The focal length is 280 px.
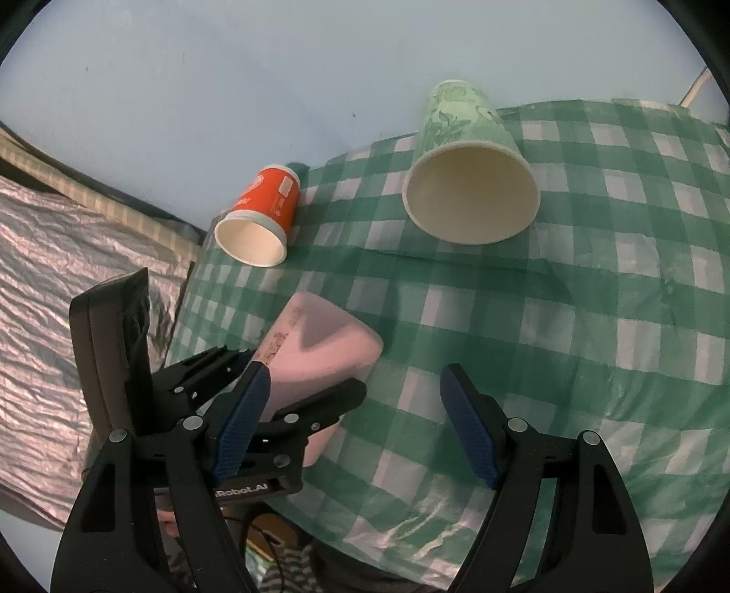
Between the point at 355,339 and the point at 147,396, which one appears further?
the point at 355,339

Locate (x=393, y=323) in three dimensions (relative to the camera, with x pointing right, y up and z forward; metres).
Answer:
(0.029, -0.019, 0.205)

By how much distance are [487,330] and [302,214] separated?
252mm

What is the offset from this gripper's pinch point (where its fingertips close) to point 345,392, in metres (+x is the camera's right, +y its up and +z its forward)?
(-0.006, -0.015, 0.018)

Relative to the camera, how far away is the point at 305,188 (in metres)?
0.347

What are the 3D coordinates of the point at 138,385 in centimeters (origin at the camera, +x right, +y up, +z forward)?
(-8.9, -3.7, 8.7)

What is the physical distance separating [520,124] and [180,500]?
315mm

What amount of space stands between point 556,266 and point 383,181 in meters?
0.183

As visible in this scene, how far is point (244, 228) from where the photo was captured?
0.317 meters

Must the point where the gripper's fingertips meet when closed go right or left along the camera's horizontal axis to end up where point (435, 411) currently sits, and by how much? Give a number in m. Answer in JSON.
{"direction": "right", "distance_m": 0.051}

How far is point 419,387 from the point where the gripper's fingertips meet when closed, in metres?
0.067

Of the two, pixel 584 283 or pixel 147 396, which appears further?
pixel 584 283

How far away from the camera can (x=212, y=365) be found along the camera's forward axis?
0.574 ft

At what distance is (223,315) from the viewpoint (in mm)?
359

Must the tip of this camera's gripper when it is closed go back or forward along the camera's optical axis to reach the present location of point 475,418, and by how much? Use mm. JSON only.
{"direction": "back", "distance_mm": 50}

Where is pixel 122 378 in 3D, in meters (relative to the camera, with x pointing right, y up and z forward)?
(-0.088, -0.031, 0.077)

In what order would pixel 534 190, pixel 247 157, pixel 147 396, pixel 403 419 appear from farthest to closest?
1. pixel 247 157
2. pixel 403 419
3. pixel 534 190
4. pixel 147 396

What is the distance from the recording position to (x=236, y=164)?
37.2 cm

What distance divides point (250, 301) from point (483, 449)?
310 mm

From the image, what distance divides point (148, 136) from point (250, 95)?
0.220m

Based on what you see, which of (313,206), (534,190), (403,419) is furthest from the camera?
(313,206)

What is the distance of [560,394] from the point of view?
0.122 meters

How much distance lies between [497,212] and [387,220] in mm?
102

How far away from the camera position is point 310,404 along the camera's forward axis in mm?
135

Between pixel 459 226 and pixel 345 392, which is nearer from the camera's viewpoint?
pixel 345 392

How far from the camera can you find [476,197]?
17.3cm

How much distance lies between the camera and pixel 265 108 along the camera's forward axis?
262 millimetres
